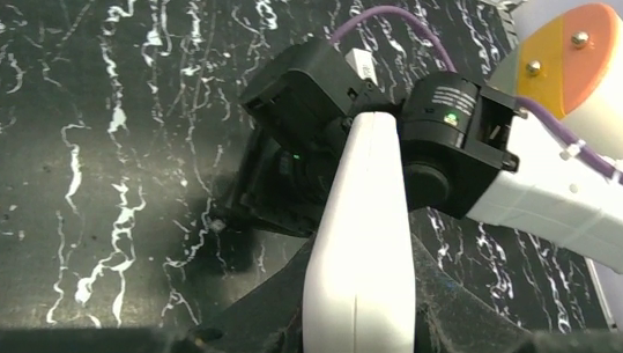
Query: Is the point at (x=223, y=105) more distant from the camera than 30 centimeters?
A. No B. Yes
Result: B
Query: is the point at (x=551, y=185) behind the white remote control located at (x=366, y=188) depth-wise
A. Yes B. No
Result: A
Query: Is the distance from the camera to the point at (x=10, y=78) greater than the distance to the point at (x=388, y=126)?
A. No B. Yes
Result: B
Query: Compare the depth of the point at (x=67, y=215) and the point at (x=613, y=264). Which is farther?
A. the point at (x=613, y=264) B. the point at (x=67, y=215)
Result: B
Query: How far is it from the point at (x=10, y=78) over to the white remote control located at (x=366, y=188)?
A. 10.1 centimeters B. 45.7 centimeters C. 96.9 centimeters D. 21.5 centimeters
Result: B
